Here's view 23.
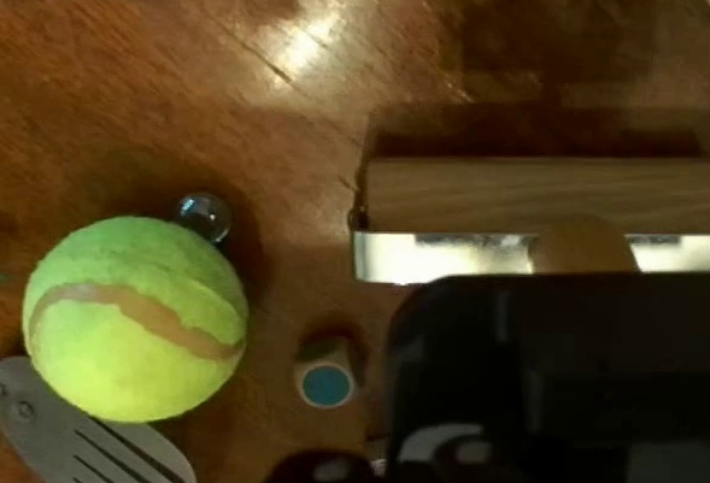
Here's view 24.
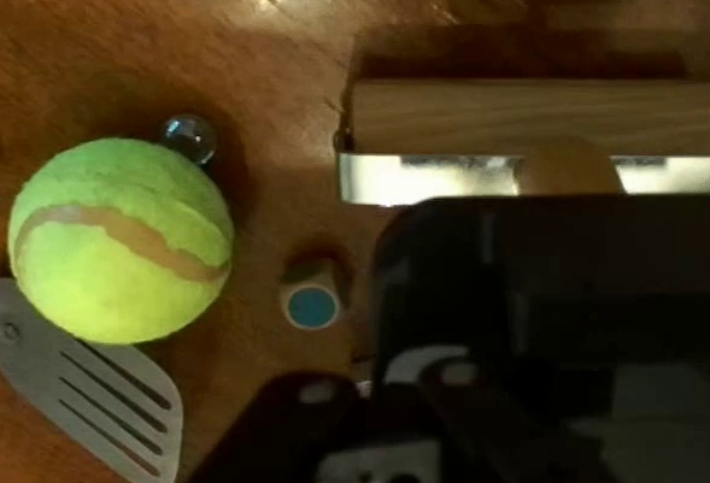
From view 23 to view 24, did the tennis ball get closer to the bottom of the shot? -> No.
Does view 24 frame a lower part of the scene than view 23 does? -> Yes.
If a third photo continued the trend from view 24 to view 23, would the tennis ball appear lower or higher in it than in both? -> Lower.
